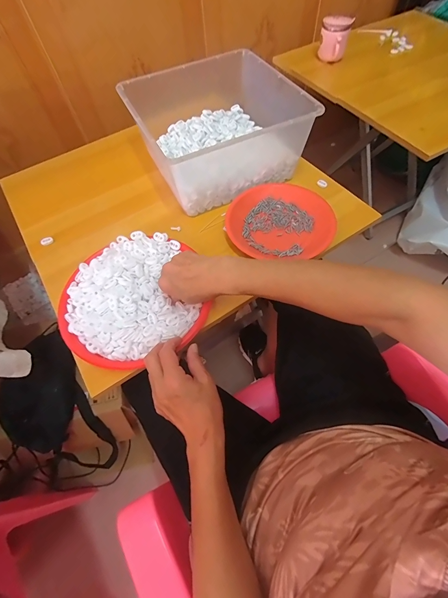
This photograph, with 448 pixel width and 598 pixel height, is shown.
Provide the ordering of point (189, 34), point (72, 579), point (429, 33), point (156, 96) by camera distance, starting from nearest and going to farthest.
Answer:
point (156, 96), point (72, 579), point (189, 34), point (429, 33)

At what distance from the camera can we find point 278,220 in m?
0.560

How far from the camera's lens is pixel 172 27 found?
77.4 centimetres

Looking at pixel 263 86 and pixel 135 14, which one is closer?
pixel 263 86

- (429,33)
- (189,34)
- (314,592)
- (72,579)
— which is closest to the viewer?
(314,592)

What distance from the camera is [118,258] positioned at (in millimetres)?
485

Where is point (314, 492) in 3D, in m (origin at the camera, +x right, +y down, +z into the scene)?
(0.103, 0.220, 0.332)

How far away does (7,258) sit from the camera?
1025 millimetres

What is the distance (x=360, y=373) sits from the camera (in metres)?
0.500

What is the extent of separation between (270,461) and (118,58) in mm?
1006

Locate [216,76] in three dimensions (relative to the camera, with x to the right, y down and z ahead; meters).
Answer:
(-0.015, -0.482, 0.632)

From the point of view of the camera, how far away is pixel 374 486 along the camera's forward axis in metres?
0.287

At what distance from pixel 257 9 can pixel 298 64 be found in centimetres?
21.9

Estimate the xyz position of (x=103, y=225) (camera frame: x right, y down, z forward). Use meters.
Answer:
(-0.242, -0.148, 0.587)

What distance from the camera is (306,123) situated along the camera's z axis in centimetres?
50.4

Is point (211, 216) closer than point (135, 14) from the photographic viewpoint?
Yes

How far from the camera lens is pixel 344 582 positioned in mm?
219

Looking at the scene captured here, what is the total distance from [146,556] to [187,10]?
1114mm

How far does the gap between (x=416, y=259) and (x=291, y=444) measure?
96.7 cm

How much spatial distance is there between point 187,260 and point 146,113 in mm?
419

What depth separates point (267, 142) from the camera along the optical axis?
0.537 meters

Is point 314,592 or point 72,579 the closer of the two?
point 314,592

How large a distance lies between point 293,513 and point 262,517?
0.131ft
